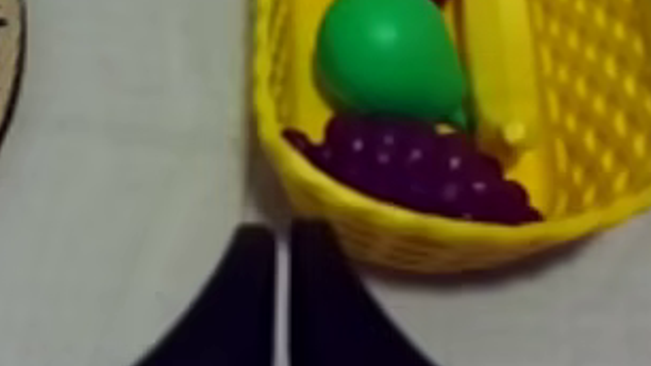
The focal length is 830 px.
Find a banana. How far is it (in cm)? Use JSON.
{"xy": [496, 37], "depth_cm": 39.2}
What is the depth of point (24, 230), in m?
0.361
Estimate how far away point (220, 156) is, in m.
0.391
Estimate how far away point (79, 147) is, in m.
0.383
